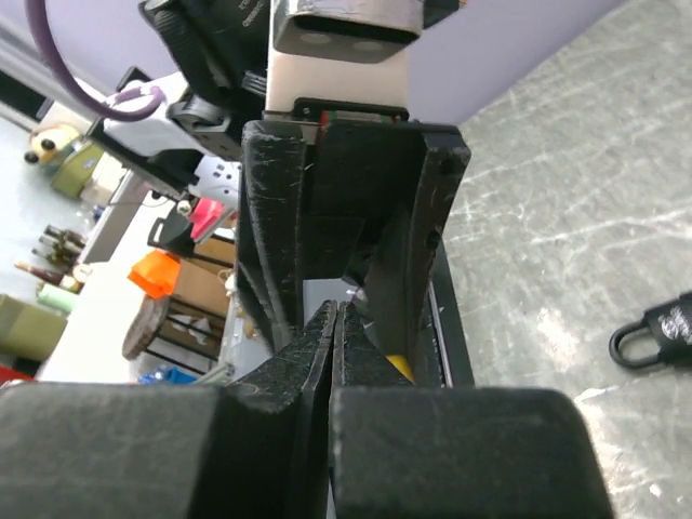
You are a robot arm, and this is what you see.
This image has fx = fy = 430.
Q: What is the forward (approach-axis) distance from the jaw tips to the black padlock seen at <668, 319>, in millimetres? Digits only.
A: 110
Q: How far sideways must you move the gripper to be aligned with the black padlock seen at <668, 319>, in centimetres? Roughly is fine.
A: right 27
